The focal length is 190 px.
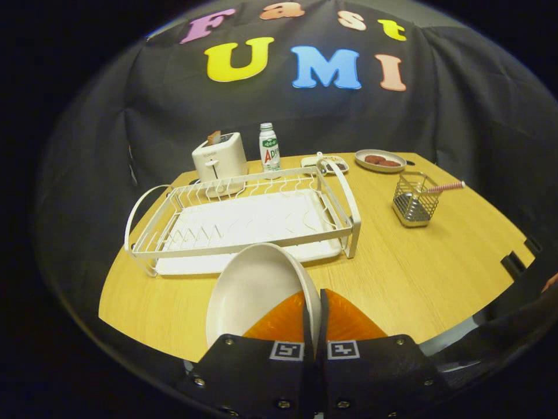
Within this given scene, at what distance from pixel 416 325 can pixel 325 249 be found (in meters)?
0.20

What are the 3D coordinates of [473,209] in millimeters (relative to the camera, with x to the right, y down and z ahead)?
(520, -10, 313)

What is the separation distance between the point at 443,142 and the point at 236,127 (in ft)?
3.73

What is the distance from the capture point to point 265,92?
0.70 m

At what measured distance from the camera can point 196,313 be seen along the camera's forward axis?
22.8 cm

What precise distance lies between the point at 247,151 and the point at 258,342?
88.5 cm

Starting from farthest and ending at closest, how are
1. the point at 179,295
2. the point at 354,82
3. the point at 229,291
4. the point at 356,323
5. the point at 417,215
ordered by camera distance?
the point at 354,82
the point at 417,215
the point at 179,295
the point at 229,291
the point at 356,323

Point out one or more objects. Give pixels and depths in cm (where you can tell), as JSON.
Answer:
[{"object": "small tray", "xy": [340, 165]}, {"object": "white toaster", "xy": [218, 158], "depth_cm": 46.1}, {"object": "small wire basket", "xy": [415, 201]}, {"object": "white plate", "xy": [249, 291]}, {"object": "pink striped handle", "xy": [446, 187], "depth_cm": 22.9}, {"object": "wooden table", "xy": [436, 262], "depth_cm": 22.5}]

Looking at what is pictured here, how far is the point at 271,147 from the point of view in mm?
524

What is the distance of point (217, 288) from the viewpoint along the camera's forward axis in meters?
0.21

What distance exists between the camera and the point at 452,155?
0.70 meters

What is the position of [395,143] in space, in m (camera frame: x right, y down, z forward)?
(0.622, -0.437, 0.852)

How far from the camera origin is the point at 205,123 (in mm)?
749

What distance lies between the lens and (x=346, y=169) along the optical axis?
1.989 ft

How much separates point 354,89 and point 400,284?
94.8cm

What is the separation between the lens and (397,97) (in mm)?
699

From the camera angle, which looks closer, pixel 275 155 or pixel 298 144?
pixel 275 155

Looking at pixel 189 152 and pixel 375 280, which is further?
pixel 189 152
